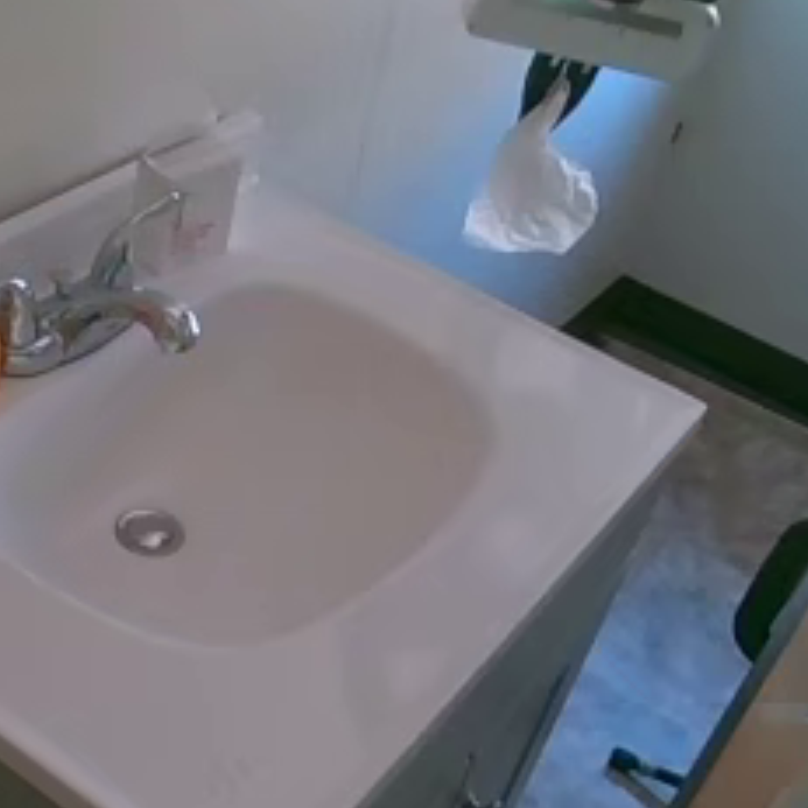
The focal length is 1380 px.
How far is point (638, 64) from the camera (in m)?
1.103
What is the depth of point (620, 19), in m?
1.075
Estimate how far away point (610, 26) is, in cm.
107.7
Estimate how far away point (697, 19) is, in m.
1.065
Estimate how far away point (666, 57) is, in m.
1.098
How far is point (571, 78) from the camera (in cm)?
112.4
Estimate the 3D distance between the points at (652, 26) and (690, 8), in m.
0.033
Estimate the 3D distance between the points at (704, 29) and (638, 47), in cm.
5.0
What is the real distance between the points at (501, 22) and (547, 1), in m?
0.037
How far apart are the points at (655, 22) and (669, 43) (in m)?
0.022
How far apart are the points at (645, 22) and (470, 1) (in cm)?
14.0
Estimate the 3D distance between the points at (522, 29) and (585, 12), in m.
0.049
